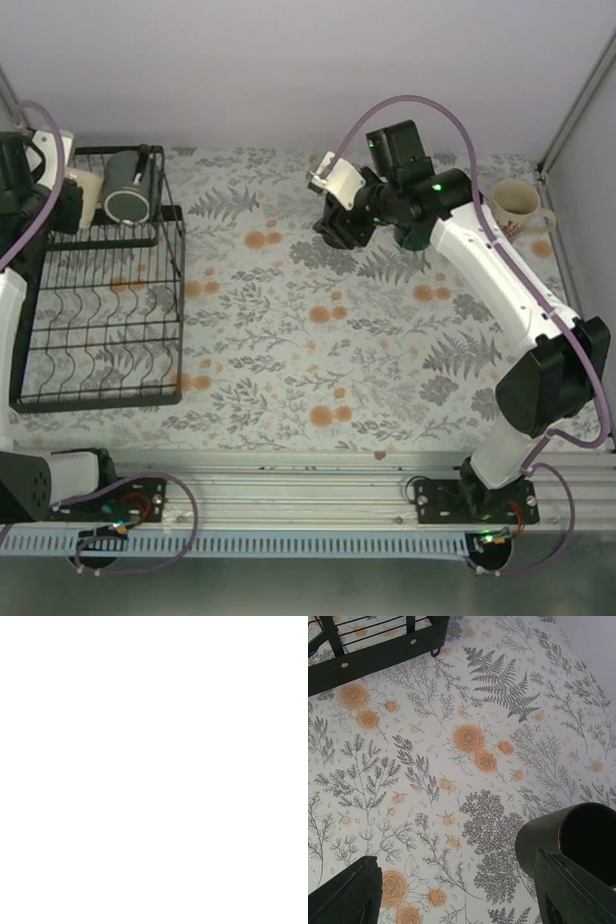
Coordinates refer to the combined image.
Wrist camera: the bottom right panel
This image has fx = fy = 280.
(1) Measure the sideways offset of the black cup @ column 586, row 843 from the jaws.
Solution: 0.142 meters right
(2) Give me the in-plane correction for aiming the gripper at the rack @ column 313, row 673.
Solution: 0.181 meters left, 0.038 meters up
(3) Along the approach vector, what's the offset from the TCP to the black cup @ column 586, row 843?
Solution: ~0.186 meters
